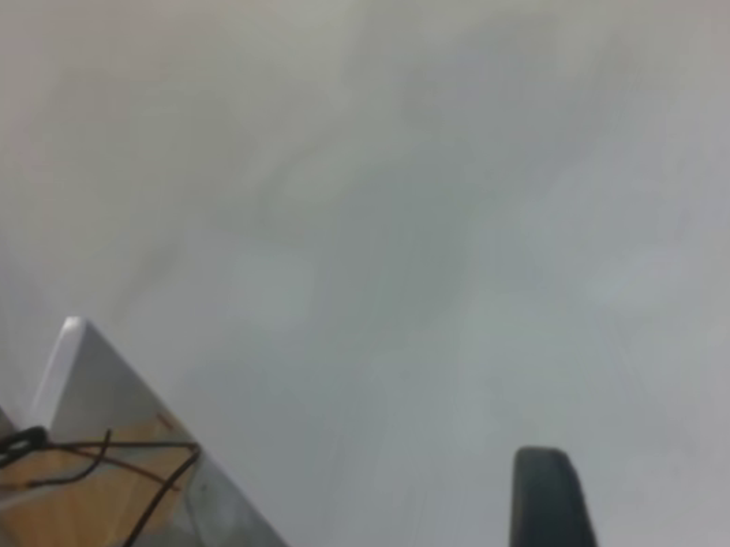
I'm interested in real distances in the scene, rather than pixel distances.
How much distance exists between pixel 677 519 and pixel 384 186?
0.475 ft

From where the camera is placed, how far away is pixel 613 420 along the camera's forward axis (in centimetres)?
25.3

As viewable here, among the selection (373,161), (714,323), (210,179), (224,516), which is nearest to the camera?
(714,323)

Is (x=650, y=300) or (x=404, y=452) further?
(x=404, y=452)

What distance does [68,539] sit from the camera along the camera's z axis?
2398 millimetres

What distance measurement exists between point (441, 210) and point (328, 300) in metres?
0.062

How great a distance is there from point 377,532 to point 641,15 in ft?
0.665

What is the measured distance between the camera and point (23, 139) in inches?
16.92

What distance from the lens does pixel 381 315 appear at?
303 mm

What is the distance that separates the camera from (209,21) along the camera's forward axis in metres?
0.340

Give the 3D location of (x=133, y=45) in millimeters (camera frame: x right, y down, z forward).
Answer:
(-101, -99, 369)

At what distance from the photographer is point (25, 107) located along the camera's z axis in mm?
425

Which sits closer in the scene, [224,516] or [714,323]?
[714,323]

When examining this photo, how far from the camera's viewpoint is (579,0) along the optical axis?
0.246 m

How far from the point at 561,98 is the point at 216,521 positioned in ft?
2.416

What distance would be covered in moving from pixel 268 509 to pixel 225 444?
3.4 cm

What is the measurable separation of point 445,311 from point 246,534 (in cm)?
63.7

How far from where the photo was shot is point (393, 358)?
11.89 inches

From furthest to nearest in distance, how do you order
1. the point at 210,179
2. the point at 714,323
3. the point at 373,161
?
the point at 210,179 > the point at 373,161 > the point at 714,323

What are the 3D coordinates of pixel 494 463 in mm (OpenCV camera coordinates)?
(44, 65, 280)

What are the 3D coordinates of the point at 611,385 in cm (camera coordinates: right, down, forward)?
(7.6, 3.4, 25.2)

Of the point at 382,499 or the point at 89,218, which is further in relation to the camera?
the point at 89,218

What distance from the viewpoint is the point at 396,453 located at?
0.306 m
